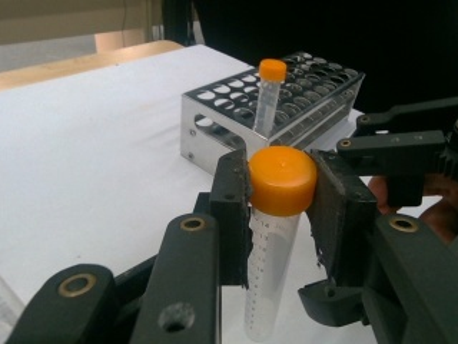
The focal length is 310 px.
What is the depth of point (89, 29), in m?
1.513
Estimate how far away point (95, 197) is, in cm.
28.2
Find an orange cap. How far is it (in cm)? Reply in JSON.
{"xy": [281, 166], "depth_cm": 9.7}
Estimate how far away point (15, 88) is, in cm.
39.9
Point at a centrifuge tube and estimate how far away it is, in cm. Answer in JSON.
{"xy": [272, 68], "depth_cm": 24.1}
